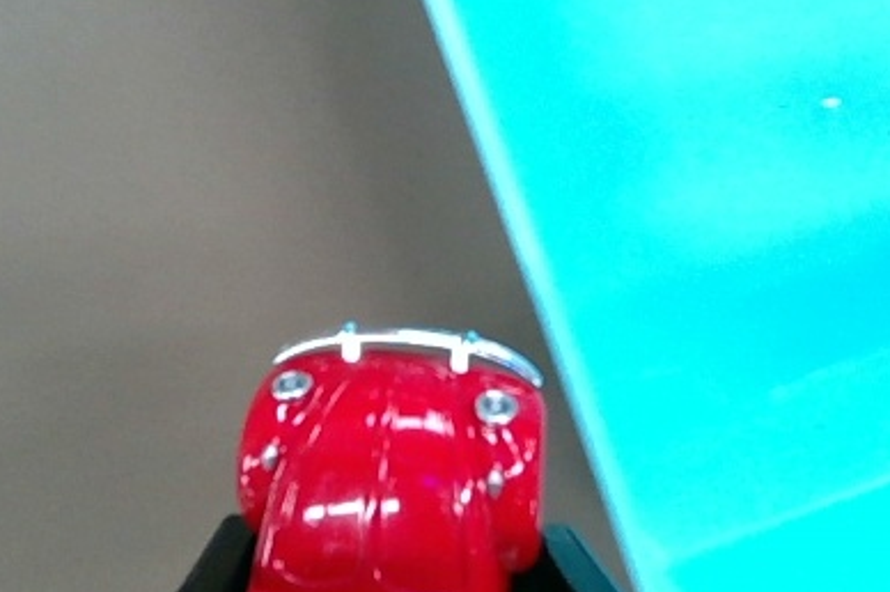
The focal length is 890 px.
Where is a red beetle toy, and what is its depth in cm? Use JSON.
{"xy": [393, 444], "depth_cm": 12.3}
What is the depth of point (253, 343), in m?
0.307
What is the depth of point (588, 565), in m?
0.136
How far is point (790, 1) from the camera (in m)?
0.290
